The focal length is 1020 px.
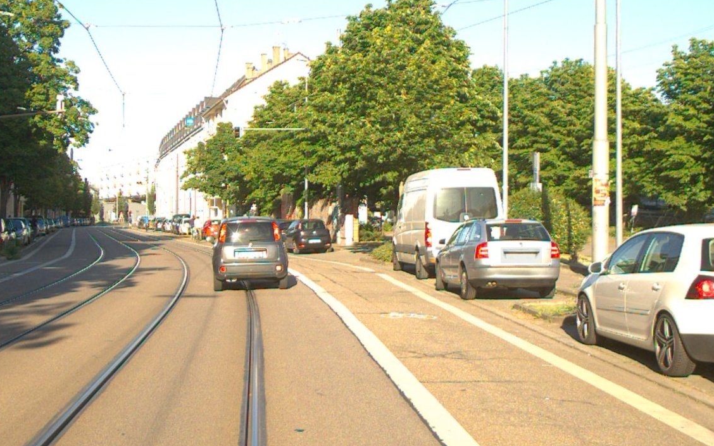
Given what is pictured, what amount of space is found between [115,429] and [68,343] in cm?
530

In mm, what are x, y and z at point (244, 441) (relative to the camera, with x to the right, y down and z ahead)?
(-780, 1449, 7060)

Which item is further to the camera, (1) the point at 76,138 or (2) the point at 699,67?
(2) the point at 699,67

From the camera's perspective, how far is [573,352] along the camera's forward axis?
12.2 m

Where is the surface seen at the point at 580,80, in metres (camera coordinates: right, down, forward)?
(15.27, -9.39, 71.69)

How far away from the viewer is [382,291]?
68.5 feet

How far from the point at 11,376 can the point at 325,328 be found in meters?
5.18

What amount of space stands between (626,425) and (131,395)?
4100mm

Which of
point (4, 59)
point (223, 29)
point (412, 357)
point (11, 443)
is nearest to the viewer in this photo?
point (11, 443)

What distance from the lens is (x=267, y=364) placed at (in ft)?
35.2

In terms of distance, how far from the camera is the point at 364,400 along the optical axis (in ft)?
28.8

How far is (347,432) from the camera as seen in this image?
7.40 m

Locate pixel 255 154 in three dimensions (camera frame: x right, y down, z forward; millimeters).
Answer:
(-7504, -4870, 75268)

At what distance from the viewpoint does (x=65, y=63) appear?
5453cm

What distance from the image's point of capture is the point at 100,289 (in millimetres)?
21633

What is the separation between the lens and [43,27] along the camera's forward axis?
53429 mm

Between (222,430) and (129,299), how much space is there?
481 inches

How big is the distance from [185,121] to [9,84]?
1069 centimetres

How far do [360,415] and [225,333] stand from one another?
19.2 feet

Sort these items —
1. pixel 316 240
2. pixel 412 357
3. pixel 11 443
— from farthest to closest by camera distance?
1. pixel 316 240
2. pixel 412 357
3. pixel 11 443

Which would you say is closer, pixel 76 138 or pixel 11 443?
pixel 11 443

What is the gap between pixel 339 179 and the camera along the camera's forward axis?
169 feet

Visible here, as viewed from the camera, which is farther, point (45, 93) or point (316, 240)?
point (45, 93)
